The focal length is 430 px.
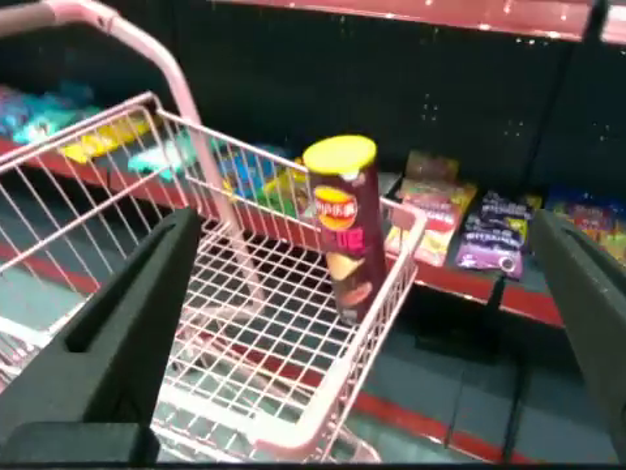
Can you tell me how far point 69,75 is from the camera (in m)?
1.259

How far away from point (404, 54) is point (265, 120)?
1.228ft

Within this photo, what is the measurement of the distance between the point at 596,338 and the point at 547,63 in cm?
78.9

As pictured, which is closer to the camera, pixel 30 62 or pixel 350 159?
pixel 350 159

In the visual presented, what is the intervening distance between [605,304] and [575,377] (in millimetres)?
1071

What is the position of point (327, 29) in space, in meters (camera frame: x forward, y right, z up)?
(0.853, 0.033, 0.410)

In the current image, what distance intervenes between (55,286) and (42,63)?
0.661 meters

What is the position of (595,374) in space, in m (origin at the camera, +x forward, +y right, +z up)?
(0.094, 0.066, -0.032)

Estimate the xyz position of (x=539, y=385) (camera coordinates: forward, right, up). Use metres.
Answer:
(0.945, 0.529, -0.351)

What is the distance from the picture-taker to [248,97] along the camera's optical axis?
102.2 centimetres

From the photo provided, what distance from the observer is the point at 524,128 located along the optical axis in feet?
2.622

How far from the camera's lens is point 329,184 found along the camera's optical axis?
15.56 inches

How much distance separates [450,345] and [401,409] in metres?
0.192

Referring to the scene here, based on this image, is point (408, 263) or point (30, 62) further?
point (30, 62)

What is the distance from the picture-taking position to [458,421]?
899 mm

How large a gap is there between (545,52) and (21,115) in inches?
51.03

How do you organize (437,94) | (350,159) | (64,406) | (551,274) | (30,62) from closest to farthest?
(64,406) → (551,274) → (350,159) → (437,94) → (30,62)

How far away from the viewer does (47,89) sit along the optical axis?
4.364 feet

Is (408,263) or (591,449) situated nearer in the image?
(408,263)

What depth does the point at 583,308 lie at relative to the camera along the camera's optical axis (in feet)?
0.324

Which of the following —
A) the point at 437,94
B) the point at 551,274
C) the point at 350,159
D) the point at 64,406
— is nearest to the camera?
the point at 64,406

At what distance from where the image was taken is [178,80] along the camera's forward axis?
612 mm

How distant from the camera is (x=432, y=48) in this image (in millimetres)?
790
